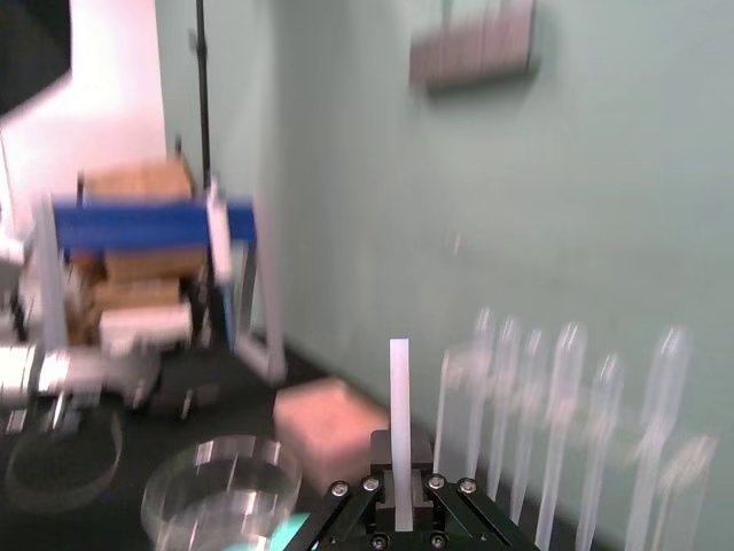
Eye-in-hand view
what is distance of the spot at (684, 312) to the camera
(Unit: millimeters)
559mm
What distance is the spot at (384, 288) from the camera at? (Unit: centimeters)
104.8cm
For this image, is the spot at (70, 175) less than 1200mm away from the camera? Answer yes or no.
no
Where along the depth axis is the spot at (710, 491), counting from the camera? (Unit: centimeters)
55.7cm
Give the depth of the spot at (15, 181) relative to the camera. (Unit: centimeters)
217.0cm
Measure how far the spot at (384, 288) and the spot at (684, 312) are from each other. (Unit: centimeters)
60.8cm
